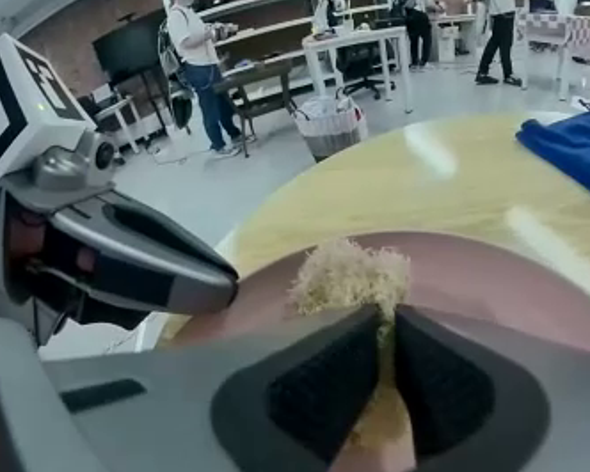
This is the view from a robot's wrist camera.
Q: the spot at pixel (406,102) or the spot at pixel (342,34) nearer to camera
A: the spot at pixel (342,34)
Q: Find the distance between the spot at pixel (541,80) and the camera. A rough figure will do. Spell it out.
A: one hundred seventy-seven centimetres
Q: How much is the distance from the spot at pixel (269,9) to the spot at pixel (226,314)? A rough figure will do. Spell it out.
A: four hundred sixteen centimetres
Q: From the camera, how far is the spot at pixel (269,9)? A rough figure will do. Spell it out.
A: two hundred ninety-seven centimetres
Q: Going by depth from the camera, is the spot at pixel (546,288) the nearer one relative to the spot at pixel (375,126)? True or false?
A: true
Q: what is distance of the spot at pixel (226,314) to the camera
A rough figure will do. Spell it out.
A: seventeen centimetres
